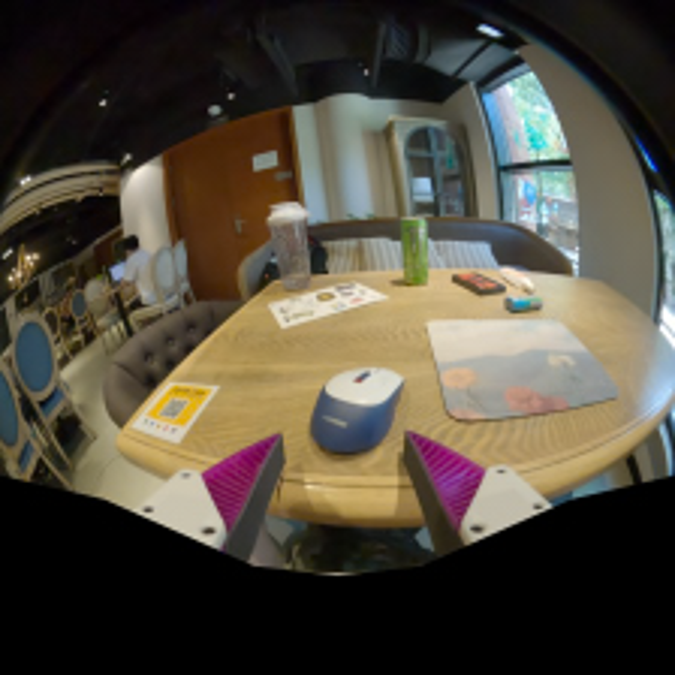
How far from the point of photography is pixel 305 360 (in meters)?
0.346

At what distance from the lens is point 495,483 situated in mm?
81

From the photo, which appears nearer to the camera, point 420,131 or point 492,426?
point 492,426

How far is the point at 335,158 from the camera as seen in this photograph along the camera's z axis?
244.4 centimetres

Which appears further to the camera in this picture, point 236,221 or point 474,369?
point 236,221

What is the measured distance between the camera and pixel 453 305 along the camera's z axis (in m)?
0.444

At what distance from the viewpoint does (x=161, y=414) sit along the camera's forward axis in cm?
26.4

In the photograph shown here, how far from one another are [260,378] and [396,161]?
2.791 m

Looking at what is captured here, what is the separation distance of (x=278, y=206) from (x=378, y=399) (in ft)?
1.733

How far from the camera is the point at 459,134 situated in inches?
78.94

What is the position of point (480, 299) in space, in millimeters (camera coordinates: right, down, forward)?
(279, -72, 460)

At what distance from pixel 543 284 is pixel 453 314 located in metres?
0.365

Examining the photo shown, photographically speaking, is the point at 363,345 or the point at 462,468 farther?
the point at 363,345

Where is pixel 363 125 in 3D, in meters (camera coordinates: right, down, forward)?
(0.289, -2.437, 2.280)

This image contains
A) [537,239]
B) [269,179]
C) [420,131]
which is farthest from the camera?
[269,179]

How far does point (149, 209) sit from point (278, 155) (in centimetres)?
199.7

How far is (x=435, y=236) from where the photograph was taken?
1.452 metres

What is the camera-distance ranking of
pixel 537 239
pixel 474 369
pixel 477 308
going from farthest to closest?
1. pixel 537 239
2. pixel 477 308
3. pixel 474 369

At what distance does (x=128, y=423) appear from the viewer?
24.7 centimetres

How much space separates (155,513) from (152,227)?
4055 millimetres

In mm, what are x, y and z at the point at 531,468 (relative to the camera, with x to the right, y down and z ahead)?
(156, 106, 146)

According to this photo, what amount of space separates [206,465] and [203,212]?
140.31 inches

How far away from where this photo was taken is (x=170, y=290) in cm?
236.3
